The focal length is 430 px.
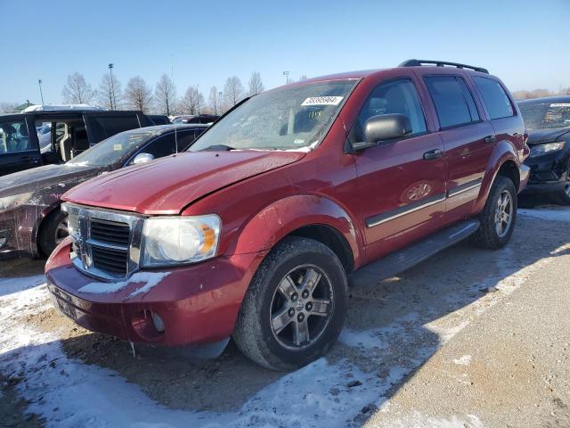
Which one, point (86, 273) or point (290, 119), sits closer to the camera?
point (86, 273)

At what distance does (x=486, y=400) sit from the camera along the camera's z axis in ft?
7.56

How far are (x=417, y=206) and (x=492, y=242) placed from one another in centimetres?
171

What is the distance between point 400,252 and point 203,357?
184 cm

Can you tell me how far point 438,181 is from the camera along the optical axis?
3670 millimetres

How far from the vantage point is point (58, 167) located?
5.56 m

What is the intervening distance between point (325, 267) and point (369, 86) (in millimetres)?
1482

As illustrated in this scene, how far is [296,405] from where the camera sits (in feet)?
7.65

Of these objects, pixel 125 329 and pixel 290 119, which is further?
pixel 290 119

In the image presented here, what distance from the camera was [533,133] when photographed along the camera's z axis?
7.14 meters

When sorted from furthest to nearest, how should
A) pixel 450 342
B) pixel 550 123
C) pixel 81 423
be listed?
pixel 550 123 > pixel 450 342 > pixel 81 423

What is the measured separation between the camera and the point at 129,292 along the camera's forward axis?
224cm

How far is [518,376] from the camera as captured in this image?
2.50 meters

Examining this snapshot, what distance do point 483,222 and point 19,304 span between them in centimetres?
460

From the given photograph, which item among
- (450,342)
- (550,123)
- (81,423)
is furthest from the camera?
(550,123)

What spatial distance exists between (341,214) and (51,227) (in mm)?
3523

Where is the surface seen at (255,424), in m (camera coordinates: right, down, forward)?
(-0.15, 1.07, 2.20)

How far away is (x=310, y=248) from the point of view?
263 cm

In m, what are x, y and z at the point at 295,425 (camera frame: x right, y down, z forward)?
(0.05, 1.06, 2.18)

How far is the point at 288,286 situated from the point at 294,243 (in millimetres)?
267

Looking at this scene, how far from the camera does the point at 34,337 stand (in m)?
3.28

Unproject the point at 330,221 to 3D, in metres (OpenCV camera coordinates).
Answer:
(0.29, 0.05, 2.76)
